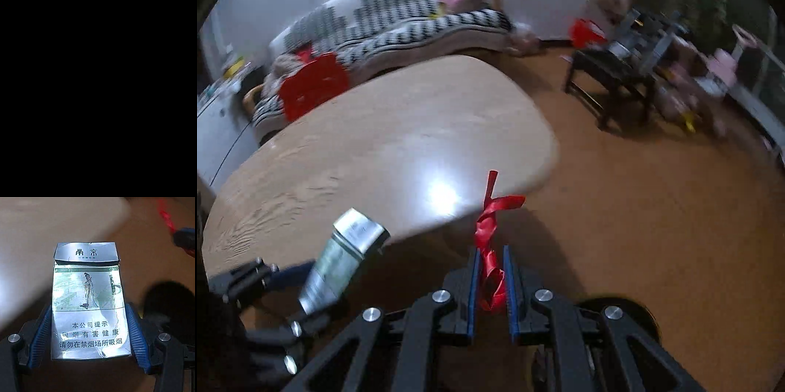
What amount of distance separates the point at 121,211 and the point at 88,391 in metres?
0.571

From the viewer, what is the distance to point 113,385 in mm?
545

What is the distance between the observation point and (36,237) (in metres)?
0.196

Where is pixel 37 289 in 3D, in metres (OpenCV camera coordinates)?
(-0.064, -0.004, 0.165)

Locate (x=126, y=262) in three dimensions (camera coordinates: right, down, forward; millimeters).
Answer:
(144, -158, 800)

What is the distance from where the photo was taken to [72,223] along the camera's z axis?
22.2 cm

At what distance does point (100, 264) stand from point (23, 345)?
0.087 metres

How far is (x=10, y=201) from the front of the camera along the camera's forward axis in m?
0.221

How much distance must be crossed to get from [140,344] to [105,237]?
0.180m

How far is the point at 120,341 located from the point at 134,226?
0.993m

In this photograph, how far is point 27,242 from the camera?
189 millimetres

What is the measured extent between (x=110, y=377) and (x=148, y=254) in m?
0.659

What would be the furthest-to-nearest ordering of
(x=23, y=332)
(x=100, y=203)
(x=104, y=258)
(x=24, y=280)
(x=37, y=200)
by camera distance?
(x=100, y=203), (x=37, y=200), (x=24, y=280), (x=104, y=258), (x=23, y=332)

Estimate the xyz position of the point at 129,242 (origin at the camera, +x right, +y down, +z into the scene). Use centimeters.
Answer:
(18.2, -28.7, 87.3)

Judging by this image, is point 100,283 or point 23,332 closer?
point 23,332

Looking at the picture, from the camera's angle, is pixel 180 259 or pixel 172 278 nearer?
pixel 172 278

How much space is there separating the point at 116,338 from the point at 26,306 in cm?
9.8

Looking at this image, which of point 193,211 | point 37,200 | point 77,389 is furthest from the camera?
point 193,211

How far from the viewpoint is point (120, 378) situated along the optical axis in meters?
0.561

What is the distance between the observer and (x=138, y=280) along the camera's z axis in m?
0.767

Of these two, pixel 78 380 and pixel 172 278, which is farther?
pixel 172 278

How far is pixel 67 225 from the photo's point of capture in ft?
0.716

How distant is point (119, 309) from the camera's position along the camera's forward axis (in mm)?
118
